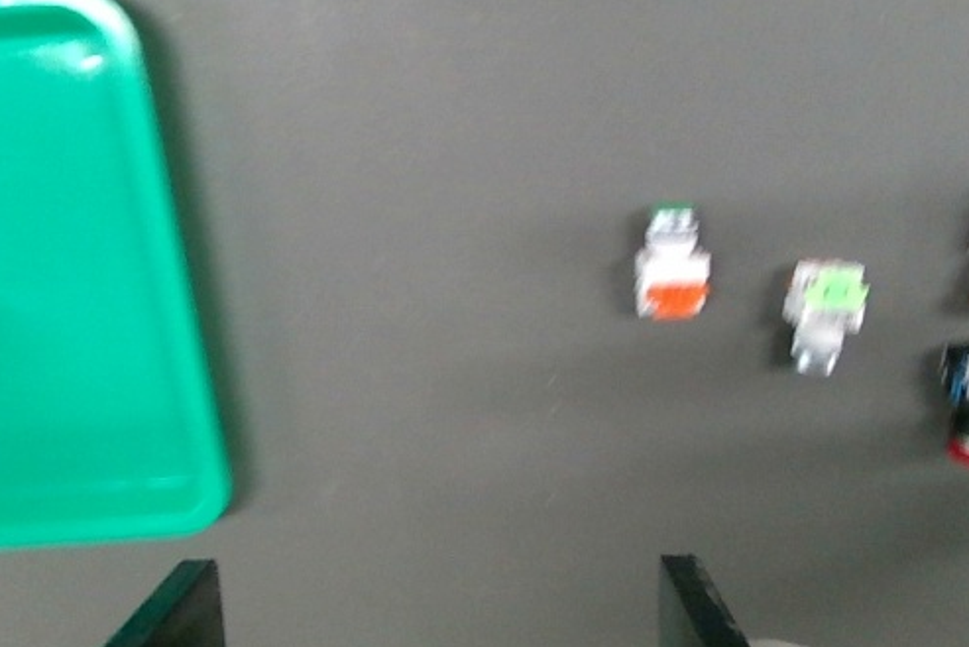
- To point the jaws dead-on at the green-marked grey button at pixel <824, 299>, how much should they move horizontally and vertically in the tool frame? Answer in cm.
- Right 20.6 cm / up 5.0 cm
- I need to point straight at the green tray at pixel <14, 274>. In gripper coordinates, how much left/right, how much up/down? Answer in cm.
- Left 28.5 cm / up 6.4 cm
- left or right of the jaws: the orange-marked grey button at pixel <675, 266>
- Right
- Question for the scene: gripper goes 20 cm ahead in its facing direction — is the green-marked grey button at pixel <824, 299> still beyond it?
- Yes
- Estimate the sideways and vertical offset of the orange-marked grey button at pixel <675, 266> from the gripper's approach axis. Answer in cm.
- Right 11.6 cm / up 6.9 cm
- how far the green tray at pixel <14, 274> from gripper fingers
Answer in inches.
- About 16.7 in
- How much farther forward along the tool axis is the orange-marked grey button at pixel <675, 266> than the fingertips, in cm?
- About 28.5 cm
